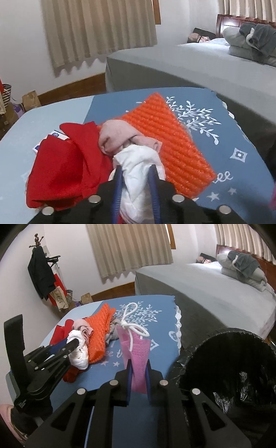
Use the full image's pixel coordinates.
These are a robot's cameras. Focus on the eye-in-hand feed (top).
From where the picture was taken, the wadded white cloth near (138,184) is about 9.9 centimeters away.
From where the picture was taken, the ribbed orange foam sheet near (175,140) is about 15.9 centimeters away.
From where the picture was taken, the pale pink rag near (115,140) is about 14.4 centimeters away.
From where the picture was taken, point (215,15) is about 213.0 centimeters away.
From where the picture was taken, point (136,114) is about 20.4 centimeters away.
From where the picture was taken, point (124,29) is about 190.3 centimeters away.
